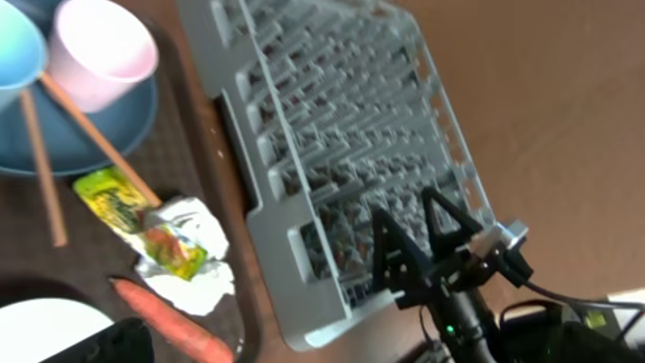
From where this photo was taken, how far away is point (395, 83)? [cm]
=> 79.5 centimetres
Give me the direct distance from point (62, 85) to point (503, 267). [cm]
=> 41.1 centimetres
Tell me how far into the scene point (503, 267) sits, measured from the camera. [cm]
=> 37.6 centimetres
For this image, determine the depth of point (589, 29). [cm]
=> 80.8 centimetres
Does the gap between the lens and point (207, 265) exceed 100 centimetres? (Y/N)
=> N
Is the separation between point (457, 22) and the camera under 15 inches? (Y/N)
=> N
